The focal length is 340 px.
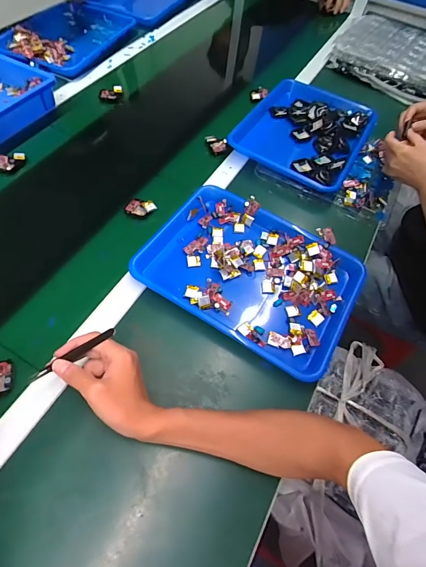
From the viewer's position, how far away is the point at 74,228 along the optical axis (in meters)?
1.248

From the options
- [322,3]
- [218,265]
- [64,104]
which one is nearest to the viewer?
[218,265]

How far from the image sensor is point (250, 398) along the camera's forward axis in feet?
1.547

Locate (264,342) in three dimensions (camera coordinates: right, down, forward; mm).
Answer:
(76, 88, 506)

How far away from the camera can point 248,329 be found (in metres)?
0.513

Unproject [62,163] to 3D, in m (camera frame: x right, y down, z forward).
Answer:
(-0.521, -0.418, 1.183)

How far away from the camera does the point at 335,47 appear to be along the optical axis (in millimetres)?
953

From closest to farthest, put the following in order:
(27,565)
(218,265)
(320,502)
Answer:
(27,565), (218,265), (320,502)

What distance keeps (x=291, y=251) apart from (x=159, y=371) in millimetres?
298

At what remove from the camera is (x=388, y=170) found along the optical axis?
2.205 feet

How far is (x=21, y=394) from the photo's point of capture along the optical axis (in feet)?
1.440

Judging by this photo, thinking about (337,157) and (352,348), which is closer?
(337,157)

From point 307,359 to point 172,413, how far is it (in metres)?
0.214

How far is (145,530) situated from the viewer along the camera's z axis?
1.255ft

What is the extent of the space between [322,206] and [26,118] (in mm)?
627

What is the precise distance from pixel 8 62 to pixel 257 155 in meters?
0.656

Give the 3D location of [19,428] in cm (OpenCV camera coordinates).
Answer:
(-23.6, 17.8, 41.7)

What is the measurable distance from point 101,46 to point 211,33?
88.8 cm

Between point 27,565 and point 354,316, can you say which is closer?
point 27,565

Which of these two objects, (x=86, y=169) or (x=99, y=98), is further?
(x=86, y=169)

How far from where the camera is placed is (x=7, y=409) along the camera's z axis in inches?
16.98

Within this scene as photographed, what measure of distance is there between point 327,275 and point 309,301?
0.064m

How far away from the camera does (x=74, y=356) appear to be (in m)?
0.406
